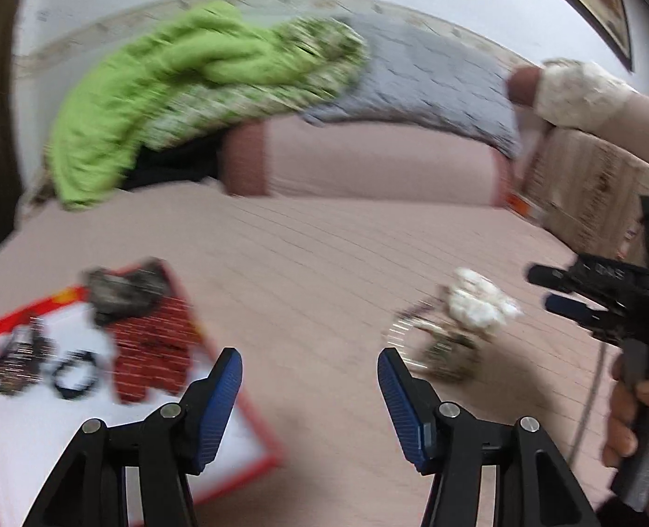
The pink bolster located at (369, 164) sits 62.3 cm from the camera.
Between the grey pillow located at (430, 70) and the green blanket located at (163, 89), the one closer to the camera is the green blanket.
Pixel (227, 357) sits 10.8 cm from the camera.
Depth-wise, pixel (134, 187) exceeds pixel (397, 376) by 42.8 cm.
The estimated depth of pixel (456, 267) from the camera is 41.3 cm.
